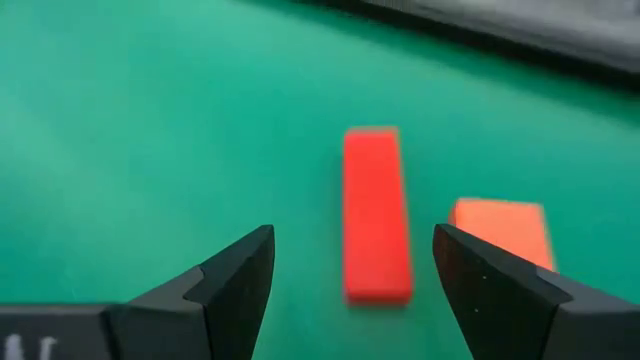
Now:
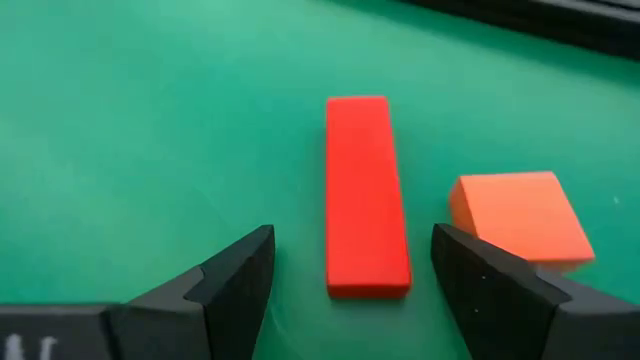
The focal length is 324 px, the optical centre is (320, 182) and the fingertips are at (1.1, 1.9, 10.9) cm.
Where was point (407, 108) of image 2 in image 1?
[415, 135]
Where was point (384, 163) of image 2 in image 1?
[393, 188]
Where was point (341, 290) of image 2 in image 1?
[356, 297]
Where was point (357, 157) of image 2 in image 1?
[370, 183]
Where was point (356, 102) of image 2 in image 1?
[370, 133]
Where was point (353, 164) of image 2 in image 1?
[367, 190]
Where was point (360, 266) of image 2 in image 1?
[372, 277]
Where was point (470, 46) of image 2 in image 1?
[476, 79]
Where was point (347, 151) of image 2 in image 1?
[362, 178]
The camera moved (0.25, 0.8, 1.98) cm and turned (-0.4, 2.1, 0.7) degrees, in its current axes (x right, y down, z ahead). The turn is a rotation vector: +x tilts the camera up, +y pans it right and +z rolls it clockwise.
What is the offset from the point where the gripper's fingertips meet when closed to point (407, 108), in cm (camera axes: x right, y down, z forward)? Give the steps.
In image 1: (415, 135)
Lens distortion: small
Without the rotation = (415, 135) rotated by (0.4, -2.1, -0.7) degrees = (402, 132)
Shift in y = 132 - 108 = 24 px
Pixels from centre = 132 - 182 = -50 px
Depth = (focal length × move down - pixels from centre × move ahead) / shift = (324 × 0.8 - (-50) × 1.98) / 24 = (259.2 - (-99)) / 24 = 358.2 / 24 = 14.9 cm
Right of the camera = (x - centre x) × depth / focal length = (407 - 320) × 14.9 / 324 = 4.0 cm
Down from the camera = (y - centre y) × depth / focal length = (108 - 182) × 14.9 / 324 = -3.4 cm
From the fingertips = (right, down, depth) - fingertips = (4.0, -3.4, 14.9) - (1.1, 1.9, 10.9) = (2.9, -5.3, 4.0) cm
Between the fingers? no
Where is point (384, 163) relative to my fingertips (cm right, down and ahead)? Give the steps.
In image 1: (393, 188)
Lens distortion: small
Without the rotation = (393, 188) rotated by (0.4, -2.1, -0.7) degrees = (381, 185)
Shift in y = 185 - 163 = 22 px
Pixels from centre = 185 - 182 = 3 px
Depth = (focal length × move down - pixels from centre × move ahead) / shift = (324 × 0.8 - 3 × 1.98) / 22 = (259.2 - 5.94) / 22 = 253.26 / 22 = 11.5 cm
Right of the camera = (x - centre x) × depth / focal length = (384 - 320) × 11.5 / 324 = 2.3 cm
Down from the camera = (y - centre y) × depth / focal length = (163 - 182) × 11.5 / 324 = -0.7 cm
From the fingertips = (right, down, depth) - fingertips = (2.3, -0.7, 11.5) - (1.1, 1.9, 10.9) = (1.2, -2.6, 0.6) cm
Between the fingers? no
